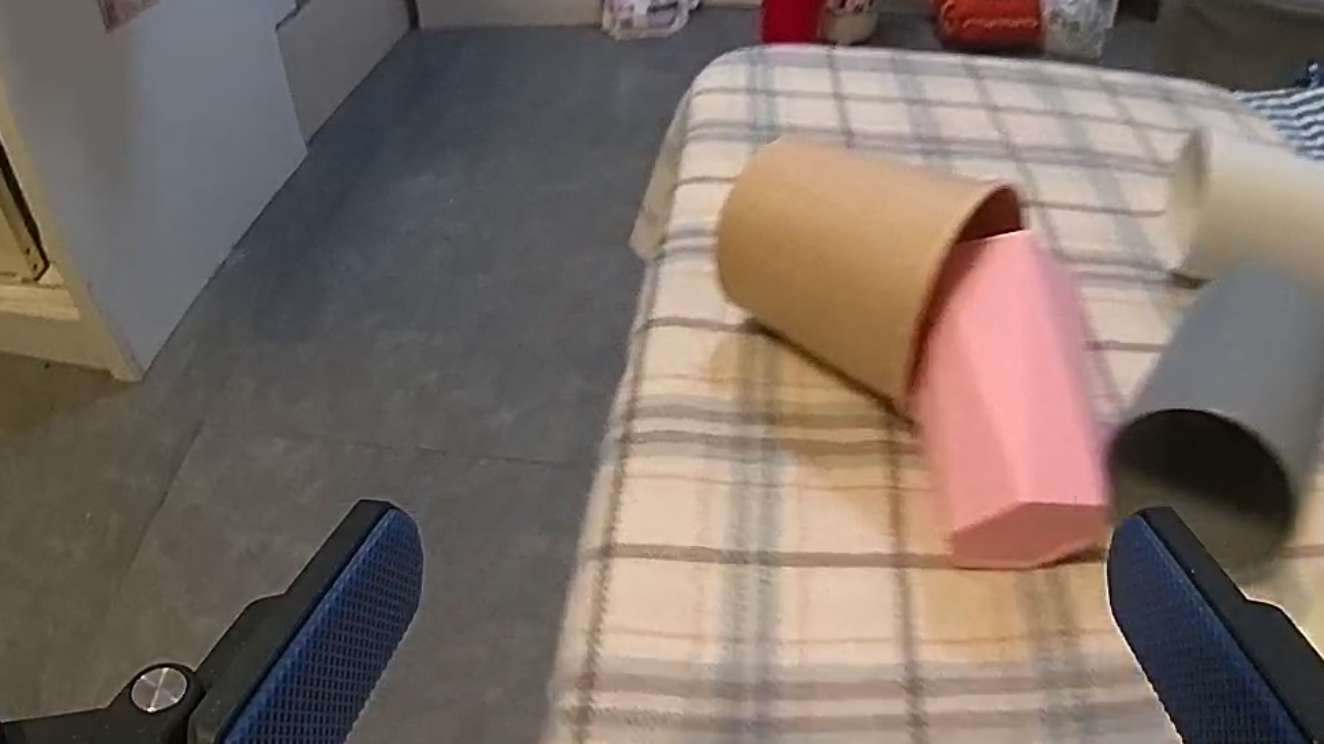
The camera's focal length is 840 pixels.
- If I flick the pink faceted cup at <1010, 418> sideways toward whichever left-or-right border of the image is farthest, does it go left or right?
- left
- If the arm reached for the image centre instead of the cream cup at <1271, 219>, which way would it need to shift to reach the cream cup at <1271, 219>, right or left?
- right
- If this image were projected onto a thin translucent screen, which side of the cream cup at <1271, 219> would the pink faceted cup at <1010, 418> seem to be on, left or right, to someone standing behind the screen?
- right
